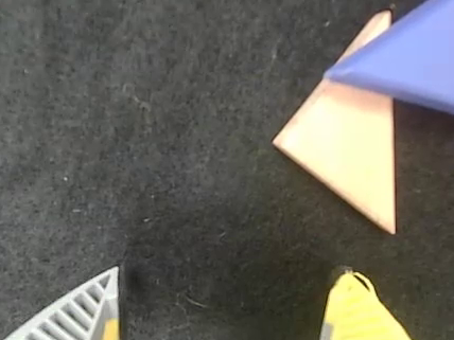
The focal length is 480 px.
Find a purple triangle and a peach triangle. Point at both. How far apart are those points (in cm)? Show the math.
Purple triangle: at (437, 52), depth ≈ 10.0 cm
Peach triangle: at (352, 141), depth ≈ 11.2 cm
Difference in the image plane ≈ 2.1 cm
Depth difference = 11.2 − 10.0 = 1.2 cm
Straight-line distance = √(difference in the image plane² + depth difference²) = √(2.1² + 1.2²) = 2.4 cm
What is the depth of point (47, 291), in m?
0.132
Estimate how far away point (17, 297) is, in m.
0.132
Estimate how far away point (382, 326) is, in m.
0.103
